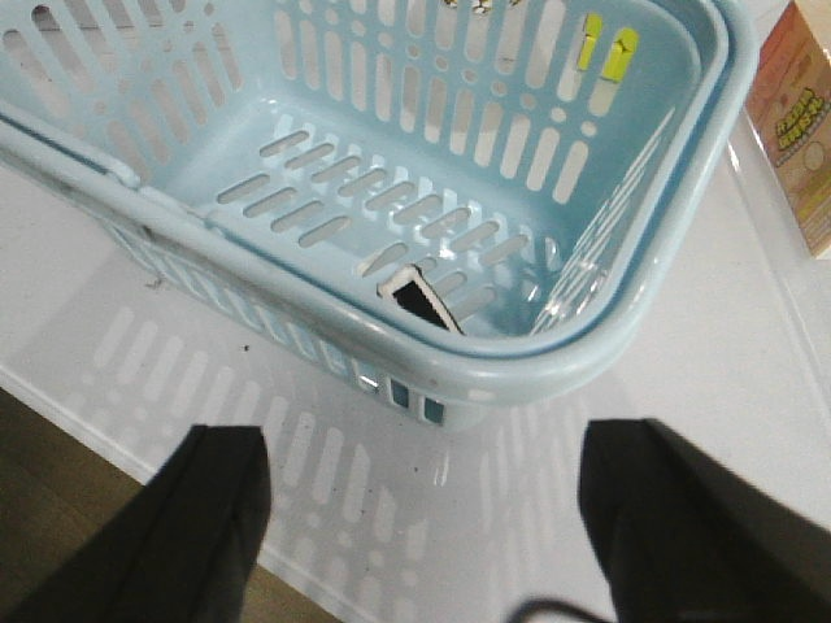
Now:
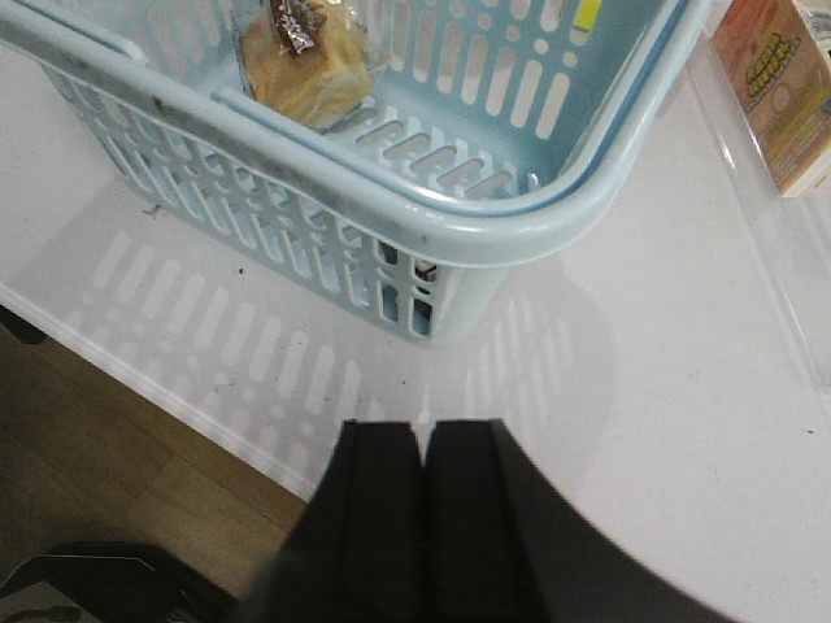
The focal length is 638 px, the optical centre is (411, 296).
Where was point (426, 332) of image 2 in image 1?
[439, 422]
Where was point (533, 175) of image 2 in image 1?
[550, 240]
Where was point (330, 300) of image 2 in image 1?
[339, 379]
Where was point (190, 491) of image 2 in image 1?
hidden
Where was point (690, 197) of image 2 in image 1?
[717, 260]
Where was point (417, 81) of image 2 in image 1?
[428, 141]
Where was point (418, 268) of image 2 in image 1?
hidden
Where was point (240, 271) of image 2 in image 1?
[246, 348]
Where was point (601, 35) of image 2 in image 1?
[622, 110]
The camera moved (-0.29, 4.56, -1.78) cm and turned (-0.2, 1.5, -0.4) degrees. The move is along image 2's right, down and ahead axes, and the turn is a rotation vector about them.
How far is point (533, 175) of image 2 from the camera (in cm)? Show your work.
In image 1: (550, 240)
Lens distortion: small
Without the rotation = (550, 240) rotated by (0.2, -1.5, 0.4) degrees = (533, 239)
Parallax in y = 239 - 175 = 64 px
Pixels from centre = 239 - 296 = -57 px
Depth = (focal length * move down - pixels from centre * move ahead) / parallax = (638 * 4.56 - (-57) * (-1.78)) / 64 = (2909.28 - 101.46) / 64 = 2807.82 / 64 = 43.9 cm
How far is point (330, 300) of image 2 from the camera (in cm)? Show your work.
In image 1: (339, 379)
Lens distortion: small
Without the rotation = (339, 379) rotated by (0.2, -1.5, 0.4) degrees = (321, 376)
Parallax in y = 376 - 300 = 76 px
Pixels from centre = 376 - 296 = 80 px
Depth = (focal length * move down - pixels from centre * move ahead) / parallax = (638 * 4.56 - 80 * (-1.78)) / 76 = (2909.28 - (-142.4)) / 76 = 3051.68 / 76 = 40.2 cm
